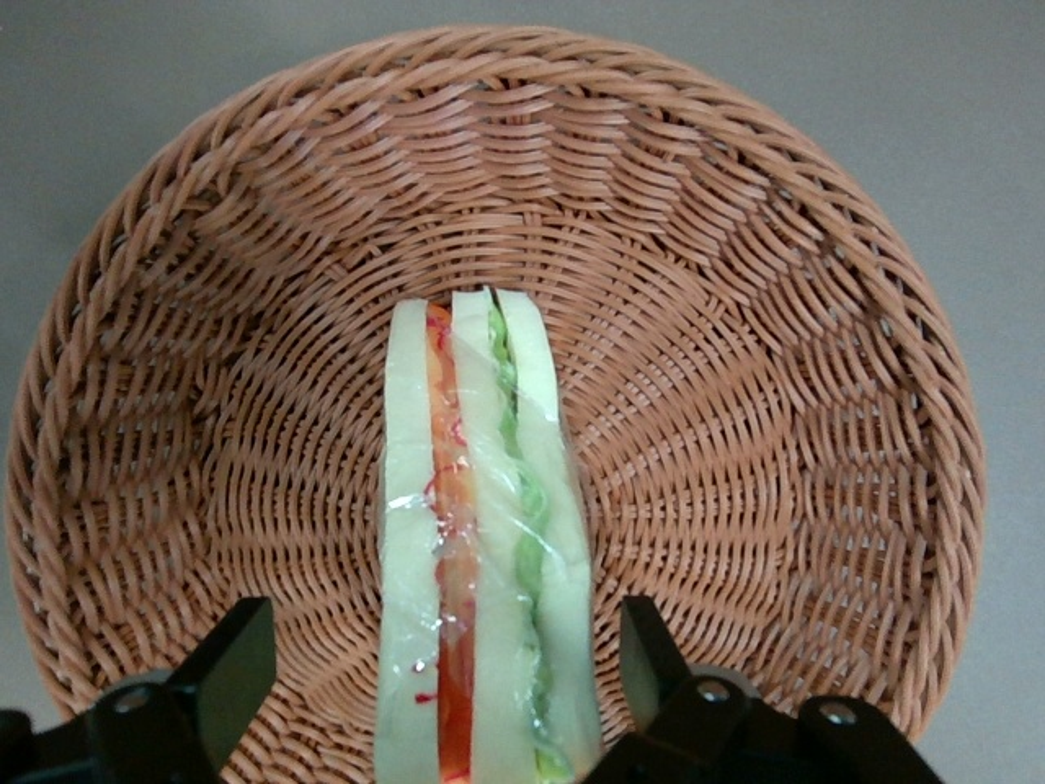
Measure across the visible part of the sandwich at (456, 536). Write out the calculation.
Actual size ~ 4.8 cm
Opposite edges: (379, 536), (585, 536)
Size in the image = 585 - 379 = 206 px
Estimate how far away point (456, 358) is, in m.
0.17
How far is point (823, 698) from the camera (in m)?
0.10
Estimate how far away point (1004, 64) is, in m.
0.22
